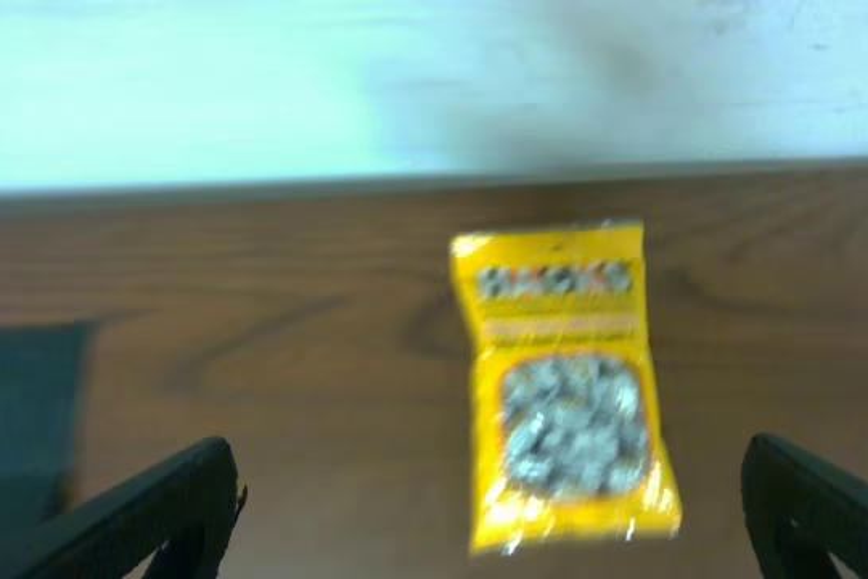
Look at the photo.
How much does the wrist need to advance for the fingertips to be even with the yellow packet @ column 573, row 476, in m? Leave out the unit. 0.133
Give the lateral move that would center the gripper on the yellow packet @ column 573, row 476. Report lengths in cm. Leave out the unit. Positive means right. +4.7
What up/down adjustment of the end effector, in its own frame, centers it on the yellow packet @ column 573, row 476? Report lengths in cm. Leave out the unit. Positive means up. -13.0
